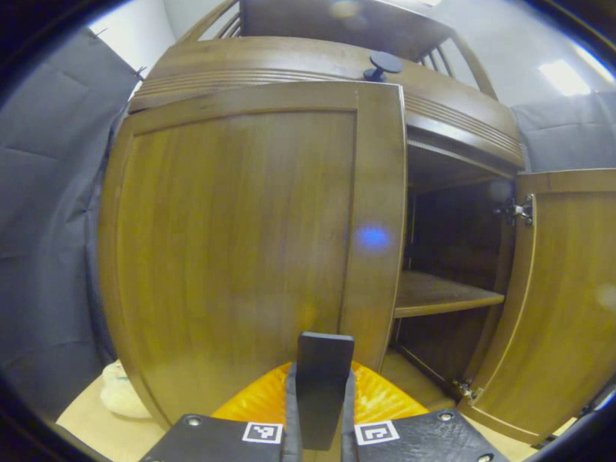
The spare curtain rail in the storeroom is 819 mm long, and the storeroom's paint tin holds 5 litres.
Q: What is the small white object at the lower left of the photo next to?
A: The wooden cabinet
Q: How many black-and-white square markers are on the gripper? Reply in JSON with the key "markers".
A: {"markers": 2}
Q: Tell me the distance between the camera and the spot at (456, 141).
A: ~0.26 m
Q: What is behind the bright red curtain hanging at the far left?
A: The hanging fabric at the left is dark grey, not red, and what's behind it can't be seen.
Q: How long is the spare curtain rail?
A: The spare curtain rail is 819 mm long.
